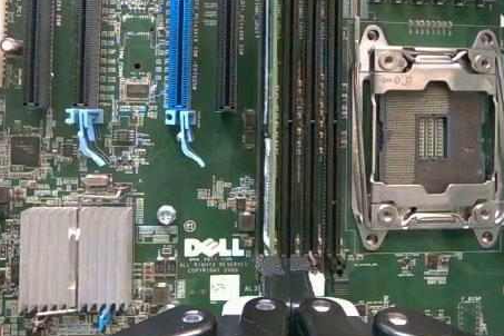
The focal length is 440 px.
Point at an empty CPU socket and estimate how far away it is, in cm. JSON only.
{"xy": [433, 133], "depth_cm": 20.3}
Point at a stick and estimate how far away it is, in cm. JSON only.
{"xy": [269, 93], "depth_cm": 19.1}
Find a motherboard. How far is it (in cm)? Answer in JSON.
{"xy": [198, 201], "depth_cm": 19.5}
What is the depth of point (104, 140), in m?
0.193
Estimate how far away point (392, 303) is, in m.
0.201
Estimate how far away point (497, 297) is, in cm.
20.6
